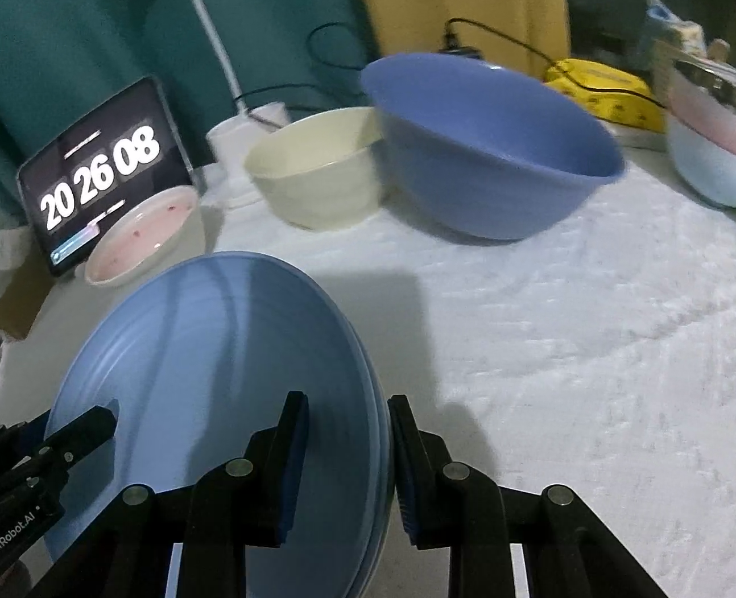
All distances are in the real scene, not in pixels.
the point at [229, 205] distance from the point at [470, 306]:
27 centimeters.
the point at [378, 309] distance from the point at [108, 338]:
17 centimeters.
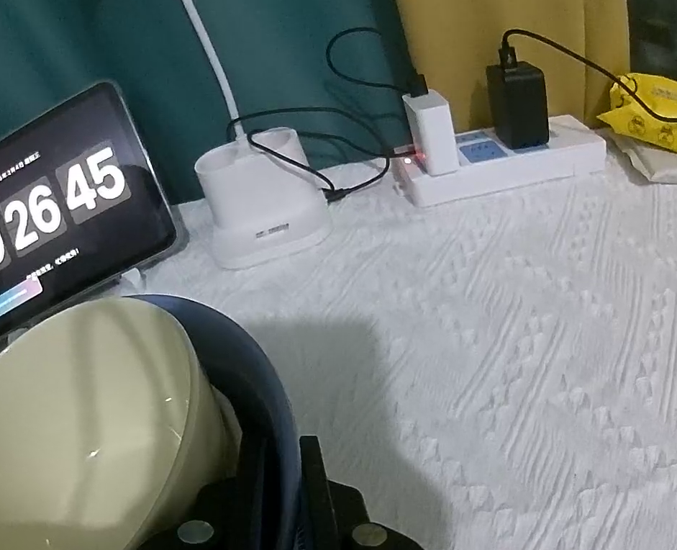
the point at [411, 412] distance from the point at [475, 411]:
3 centimeters.
the point at [316, 394] distance from the point at [125, 115]:
30 centimeters.
